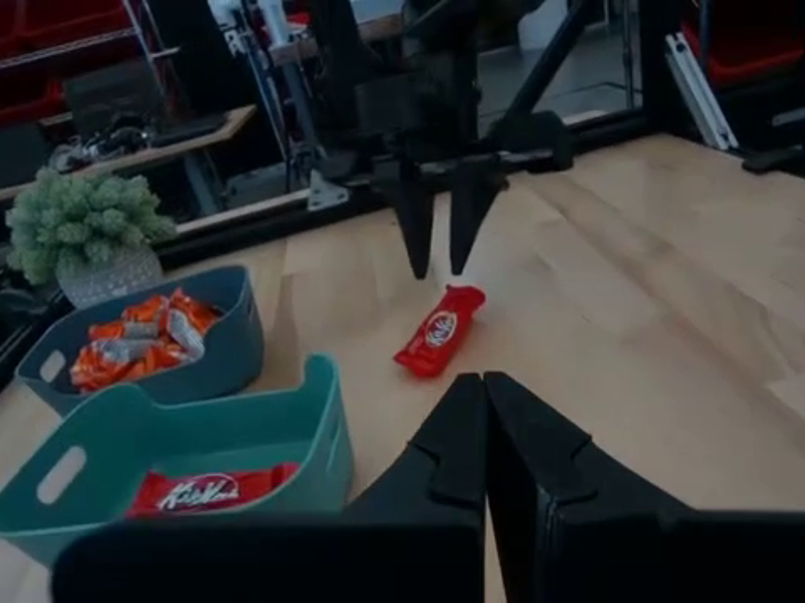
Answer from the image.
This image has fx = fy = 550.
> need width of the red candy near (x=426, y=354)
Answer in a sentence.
The red candy near (x=426, y=354) measures 0.030 m across.
